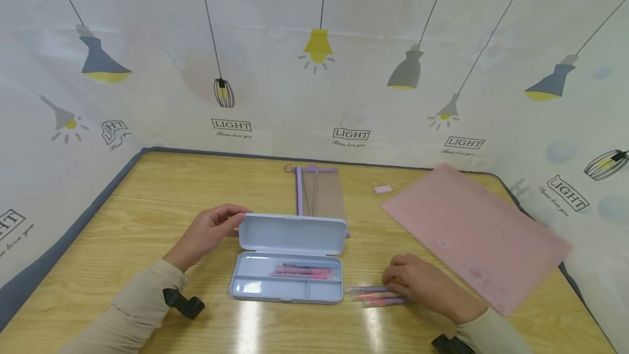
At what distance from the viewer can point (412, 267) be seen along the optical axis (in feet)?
1.319

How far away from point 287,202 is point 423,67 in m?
0.430

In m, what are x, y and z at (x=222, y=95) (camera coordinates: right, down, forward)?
(-0.197, -0.197, 0.532)

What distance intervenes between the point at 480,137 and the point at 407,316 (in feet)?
1.615

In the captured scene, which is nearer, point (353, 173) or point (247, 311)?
point (247, 311)

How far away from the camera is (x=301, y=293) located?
0.438 metres

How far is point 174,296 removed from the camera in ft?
1.136

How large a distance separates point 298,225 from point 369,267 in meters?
0.178

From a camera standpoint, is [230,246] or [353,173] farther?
[353,173]

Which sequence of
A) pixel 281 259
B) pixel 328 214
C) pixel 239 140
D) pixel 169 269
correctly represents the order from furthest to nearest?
pixel 239 140, pixel 328 214, pixel 281 259, pixel 169 269

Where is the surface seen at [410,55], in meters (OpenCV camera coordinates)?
(0.186, -0.261, 0.474)

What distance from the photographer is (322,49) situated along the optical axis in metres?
0.459

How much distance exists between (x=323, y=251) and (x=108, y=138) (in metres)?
0.532

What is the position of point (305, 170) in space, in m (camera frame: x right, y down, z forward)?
(-0.022, -0.022, 0.660)

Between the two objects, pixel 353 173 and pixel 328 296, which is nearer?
pixel 328 296

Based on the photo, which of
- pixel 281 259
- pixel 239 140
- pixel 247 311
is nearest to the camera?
pixel 247 311

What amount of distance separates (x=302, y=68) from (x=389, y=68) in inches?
6.85

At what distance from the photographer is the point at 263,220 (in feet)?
1.478

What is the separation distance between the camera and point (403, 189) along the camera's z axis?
2.100ft

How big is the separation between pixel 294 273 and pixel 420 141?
465mm

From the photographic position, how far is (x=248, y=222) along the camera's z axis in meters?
0.453

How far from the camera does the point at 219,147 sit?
66.2 centimetres

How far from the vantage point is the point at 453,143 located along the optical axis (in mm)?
631
